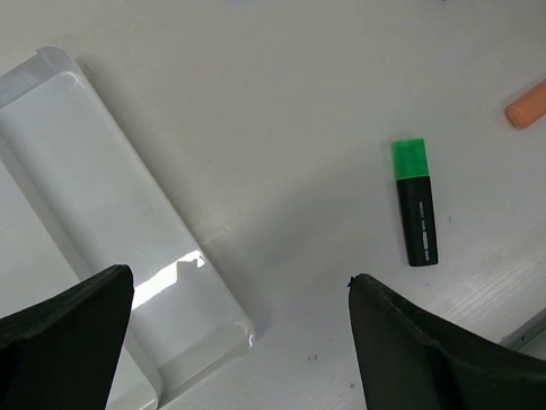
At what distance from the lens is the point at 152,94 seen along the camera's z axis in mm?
363

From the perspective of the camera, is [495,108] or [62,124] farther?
[495,108]

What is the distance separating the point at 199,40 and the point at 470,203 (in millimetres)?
268

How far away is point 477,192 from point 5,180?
38.8 cm

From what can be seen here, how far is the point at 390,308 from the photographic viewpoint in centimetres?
10.6

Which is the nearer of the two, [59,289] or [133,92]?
[59,289]

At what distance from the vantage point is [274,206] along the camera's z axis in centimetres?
36.4

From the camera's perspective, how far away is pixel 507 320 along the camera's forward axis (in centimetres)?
37.7

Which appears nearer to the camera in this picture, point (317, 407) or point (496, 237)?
point (317, 407)

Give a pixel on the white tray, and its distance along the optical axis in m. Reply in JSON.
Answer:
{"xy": [43, 169], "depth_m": 0.343}

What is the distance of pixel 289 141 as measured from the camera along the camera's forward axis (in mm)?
372

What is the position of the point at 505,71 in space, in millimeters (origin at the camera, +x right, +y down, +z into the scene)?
(205, -117, 403)

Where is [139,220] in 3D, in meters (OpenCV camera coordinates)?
(-0.106, 0.013, 0.348)

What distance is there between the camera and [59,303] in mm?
105

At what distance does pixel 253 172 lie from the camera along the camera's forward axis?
0.366 meters

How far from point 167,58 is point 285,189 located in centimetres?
14.6

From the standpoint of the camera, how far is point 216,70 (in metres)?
0.372

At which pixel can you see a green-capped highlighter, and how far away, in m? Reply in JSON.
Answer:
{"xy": [414, 206], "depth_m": 0.364}

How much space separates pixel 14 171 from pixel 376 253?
29.6cm
